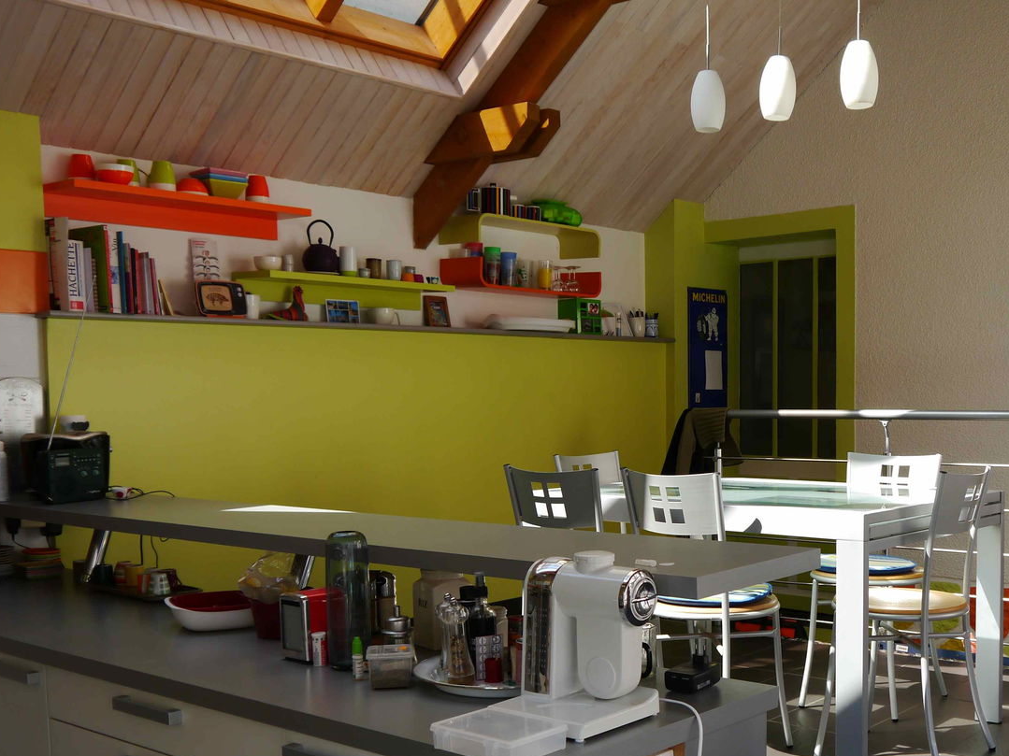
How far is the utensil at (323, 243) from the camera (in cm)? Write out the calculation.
Edge pixels: (321, 219), (321, 273)
Real span ≈ 21.6 cm
Span in pixels = 273 - 219 = 54 px
Focal length ≈ 1210 px
Depth = focal length × real span / span in pixels = 1210 × 21.6 / 54 = 484.0 cm
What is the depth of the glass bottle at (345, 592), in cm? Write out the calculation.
Edge pixels: (345, 531), (351, 669)
Real span ≈ 27.9 cm
Span in pixels = √((351 - 345)² + (669 - 531)²) = 138 px
Depth = focal length × real span / span in pixels = 1210 × 27.9 / 138 = 244.6 cm
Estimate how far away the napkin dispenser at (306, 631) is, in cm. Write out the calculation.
Edge pixels: (308, 588), (310, 664)
Real span ≈ 16.1 cm
Span in pixels = √((310 - 308)² + (664 - 588)²) = 76 px
Depth = focal length × real span / span in pixels = 1210 × 16.1 / 76 = 256.3 cm
